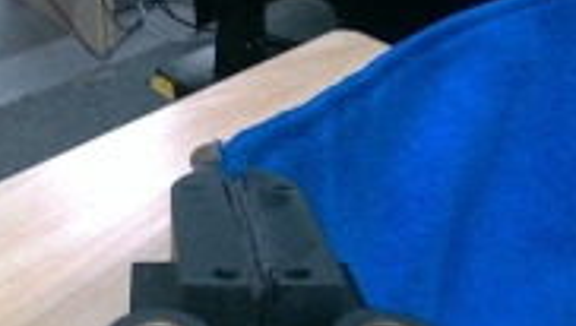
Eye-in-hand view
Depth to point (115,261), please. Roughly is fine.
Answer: 0.43 m.
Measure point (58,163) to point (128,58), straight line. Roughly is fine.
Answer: 1.32 m.
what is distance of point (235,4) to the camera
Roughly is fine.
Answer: 1.64 m.
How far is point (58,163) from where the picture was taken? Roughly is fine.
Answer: 0.49 m.
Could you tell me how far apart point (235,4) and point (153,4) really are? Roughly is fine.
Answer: 0.45 m.
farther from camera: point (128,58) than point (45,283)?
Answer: Yes.
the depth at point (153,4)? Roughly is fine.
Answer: 1.99 m.
